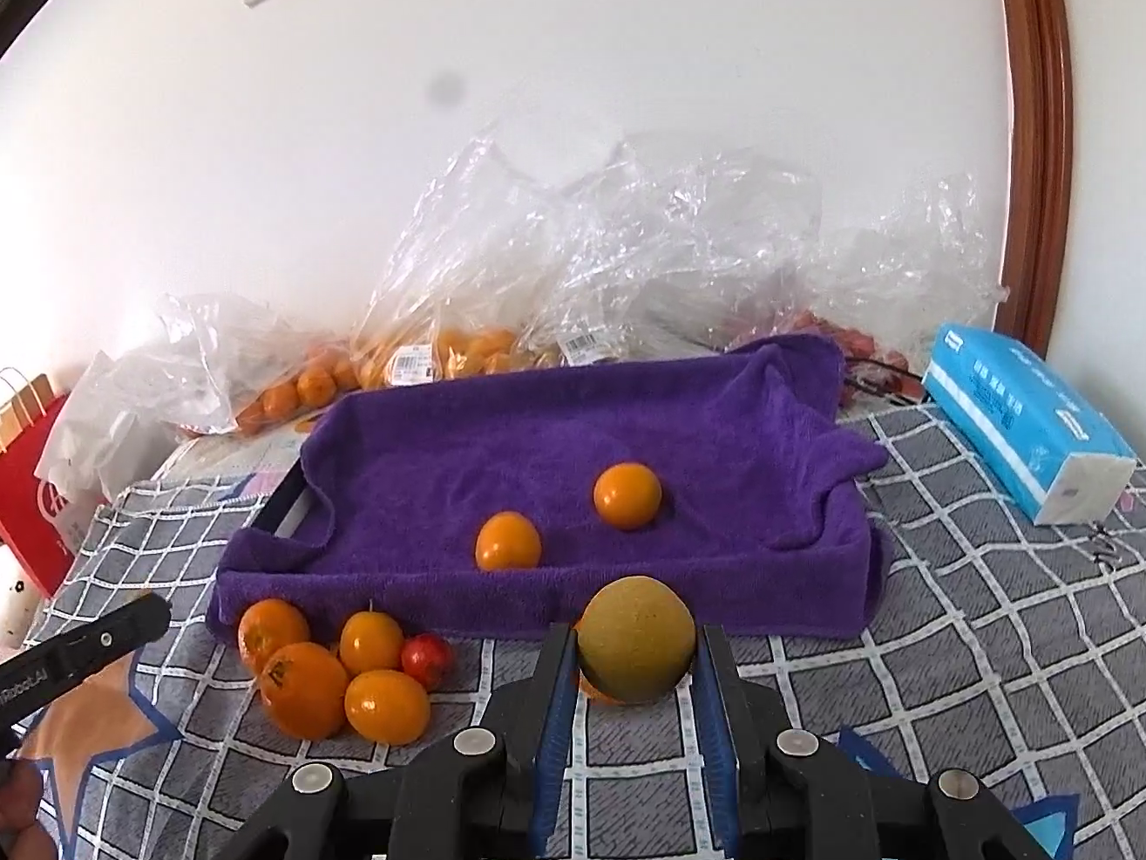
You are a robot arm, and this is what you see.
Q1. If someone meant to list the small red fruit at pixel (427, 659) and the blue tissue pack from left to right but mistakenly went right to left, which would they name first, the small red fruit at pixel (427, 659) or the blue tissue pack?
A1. The blue tissue pack.

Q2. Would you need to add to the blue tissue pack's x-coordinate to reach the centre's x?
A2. No.

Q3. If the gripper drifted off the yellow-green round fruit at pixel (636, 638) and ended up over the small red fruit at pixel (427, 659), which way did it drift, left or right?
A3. Left.

